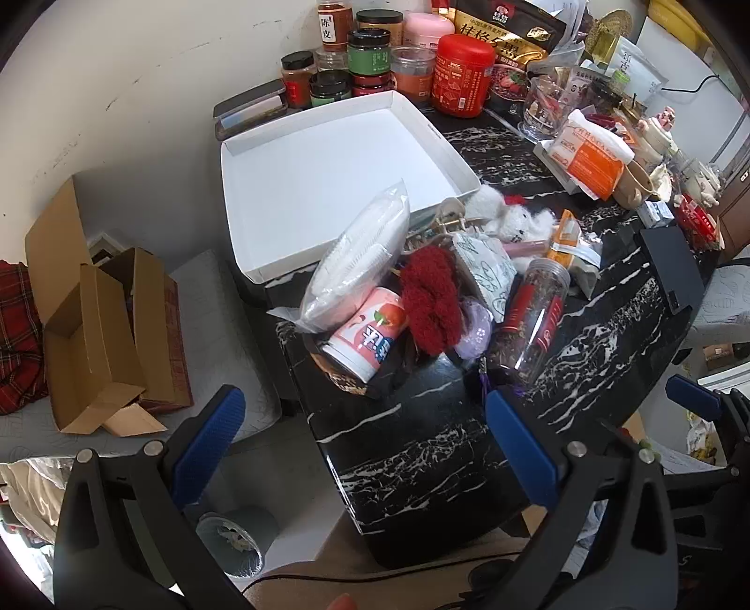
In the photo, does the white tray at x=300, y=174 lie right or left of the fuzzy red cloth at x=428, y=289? Left.
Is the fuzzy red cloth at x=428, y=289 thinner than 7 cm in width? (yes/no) Yes.
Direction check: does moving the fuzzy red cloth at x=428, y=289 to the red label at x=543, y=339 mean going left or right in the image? Right.
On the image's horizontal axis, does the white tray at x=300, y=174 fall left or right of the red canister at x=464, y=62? Left.
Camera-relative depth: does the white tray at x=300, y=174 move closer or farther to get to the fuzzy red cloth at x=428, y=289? Closer.
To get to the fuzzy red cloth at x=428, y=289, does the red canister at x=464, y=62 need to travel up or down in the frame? Down.
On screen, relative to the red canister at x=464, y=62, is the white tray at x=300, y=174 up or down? Down.
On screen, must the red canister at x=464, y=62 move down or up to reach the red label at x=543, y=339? Down.
